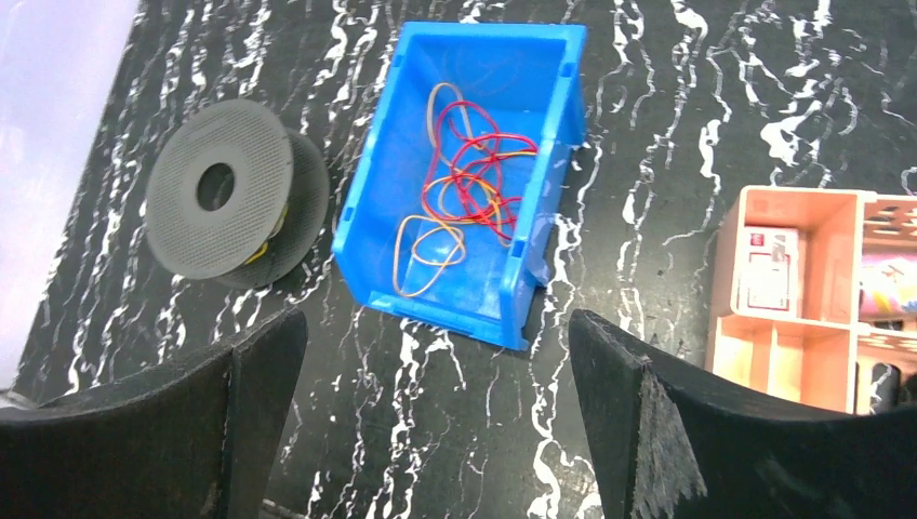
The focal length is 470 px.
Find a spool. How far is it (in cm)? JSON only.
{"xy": [237, 189], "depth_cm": 47.9}
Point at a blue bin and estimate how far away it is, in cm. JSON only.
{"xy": [510, 64], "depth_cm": 38.7}
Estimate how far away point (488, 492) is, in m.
0.399
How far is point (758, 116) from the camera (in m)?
0.389
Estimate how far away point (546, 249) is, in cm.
42.2
